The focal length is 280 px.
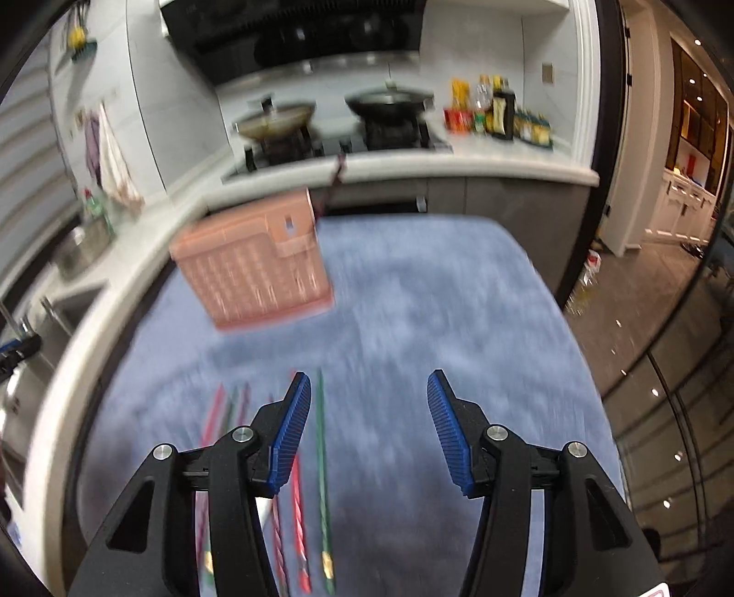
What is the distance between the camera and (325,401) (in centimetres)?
28.9

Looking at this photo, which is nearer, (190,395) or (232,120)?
(190,395)

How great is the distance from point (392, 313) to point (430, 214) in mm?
582

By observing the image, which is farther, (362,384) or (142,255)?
(142,255)

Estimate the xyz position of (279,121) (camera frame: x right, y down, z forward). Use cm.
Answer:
(-29.5, -62.0, 76.1)

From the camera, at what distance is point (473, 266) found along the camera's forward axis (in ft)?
1.366

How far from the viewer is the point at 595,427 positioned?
213mm

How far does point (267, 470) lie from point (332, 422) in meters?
0.221

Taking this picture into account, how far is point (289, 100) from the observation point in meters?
0.994

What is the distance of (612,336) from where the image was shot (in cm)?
113.4

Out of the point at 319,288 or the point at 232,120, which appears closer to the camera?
the point at 319,288

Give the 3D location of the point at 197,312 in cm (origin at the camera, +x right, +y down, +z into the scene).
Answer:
(-29.2, 0.6, 42.2)

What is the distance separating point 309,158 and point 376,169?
0.824ft

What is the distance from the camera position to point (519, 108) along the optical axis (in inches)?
37.68

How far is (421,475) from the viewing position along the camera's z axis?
22.3 cm

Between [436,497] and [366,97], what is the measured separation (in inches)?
42.57

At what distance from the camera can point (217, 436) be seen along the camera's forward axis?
0.872ft
